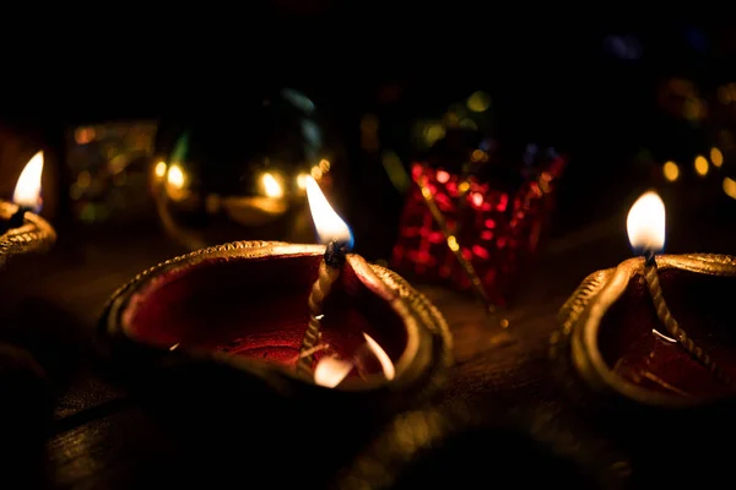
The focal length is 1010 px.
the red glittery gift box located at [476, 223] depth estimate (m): 0.28
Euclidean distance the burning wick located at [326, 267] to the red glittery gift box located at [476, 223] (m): 0.07
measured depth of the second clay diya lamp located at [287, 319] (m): 0.24
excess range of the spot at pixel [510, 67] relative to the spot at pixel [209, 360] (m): 0.18
